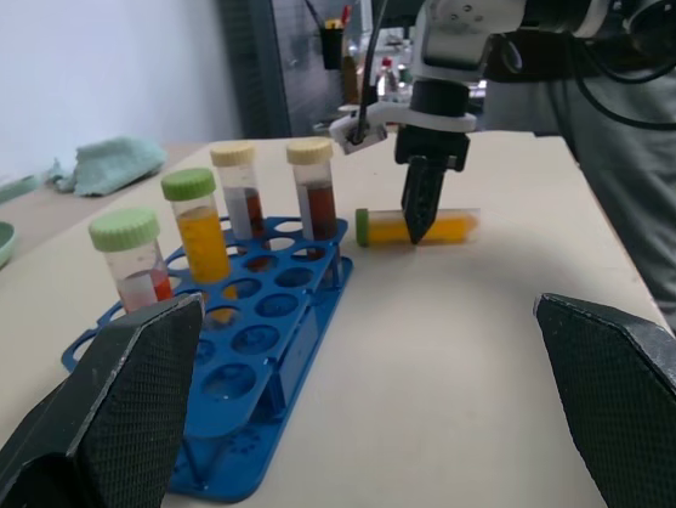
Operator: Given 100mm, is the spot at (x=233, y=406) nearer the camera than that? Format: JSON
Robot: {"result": false}
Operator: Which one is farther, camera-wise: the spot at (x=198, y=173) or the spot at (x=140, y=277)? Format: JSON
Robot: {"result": "spot at (x=198, y=173)"}
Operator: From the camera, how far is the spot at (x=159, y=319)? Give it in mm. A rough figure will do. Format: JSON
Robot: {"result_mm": 79}
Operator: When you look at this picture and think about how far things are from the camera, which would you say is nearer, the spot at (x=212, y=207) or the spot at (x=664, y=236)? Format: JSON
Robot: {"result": "spot at (x=212, y=207)"}
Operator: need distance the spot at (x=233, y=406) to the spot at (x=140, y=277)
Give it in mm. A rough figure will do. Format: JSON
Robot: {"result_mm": 88}
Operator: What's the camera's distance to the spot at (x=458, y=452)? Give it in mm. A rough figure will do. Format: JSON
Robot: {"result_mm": 237}
